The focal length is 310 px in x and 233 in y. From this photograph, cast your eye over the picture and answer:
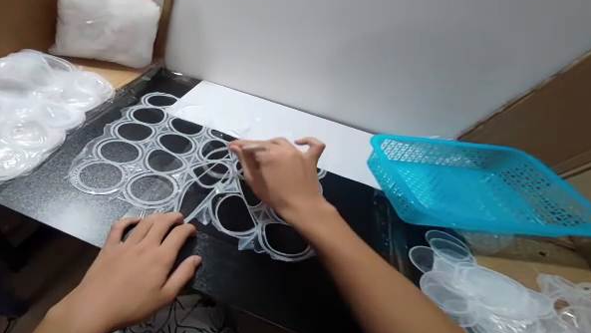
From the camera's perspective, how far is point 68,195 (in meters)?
0.32

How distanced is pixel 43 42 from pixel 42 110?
21.8 centimetres

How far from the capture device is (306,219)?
13.79 inches

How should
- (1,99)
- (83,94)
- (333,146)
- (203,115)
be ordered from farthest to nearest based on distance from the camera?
(333,146)
(203,115)
(83,94)
(1,99)

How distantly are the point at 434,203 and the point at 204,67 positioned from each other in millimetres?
519

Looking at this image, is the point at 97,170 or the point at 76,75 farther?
the point at 76,75

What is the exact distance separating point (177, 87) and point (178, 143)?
0.21 metres

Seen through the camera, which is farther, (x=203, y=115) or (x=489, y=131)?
(x=489, y=131)

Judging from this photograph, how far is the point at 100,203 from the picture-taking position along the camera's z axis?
335 mm

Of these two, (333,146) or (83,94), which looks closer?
(83,94)

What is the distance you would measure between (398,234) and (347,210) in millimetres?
72

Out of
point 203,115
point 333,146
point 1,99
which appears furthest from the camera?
point 333,146

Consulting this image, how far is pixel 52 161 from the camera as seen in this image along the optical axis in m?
0.34

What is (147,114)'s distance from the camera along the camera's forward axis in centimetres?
48.4

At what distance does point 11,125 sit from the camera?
0.32 metres

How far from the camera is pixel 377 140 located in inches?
23.31

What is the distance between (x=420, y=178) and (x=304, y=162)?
0.33 m

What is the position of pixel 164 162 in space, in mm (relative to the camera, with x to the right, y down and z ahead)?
(-186, -5, 427)

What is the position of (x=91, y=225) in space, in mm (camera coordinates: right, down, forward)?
(-226, 94, 313)

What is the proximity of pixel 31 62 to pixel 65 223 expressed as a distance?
0.33 meters

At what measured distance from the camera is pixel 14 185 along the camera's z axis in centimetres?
29.6

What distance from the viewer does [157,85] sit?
0.56 metres

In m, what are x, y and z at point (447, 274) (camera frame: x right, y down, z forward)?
(0.172, 0.173, 0.487)
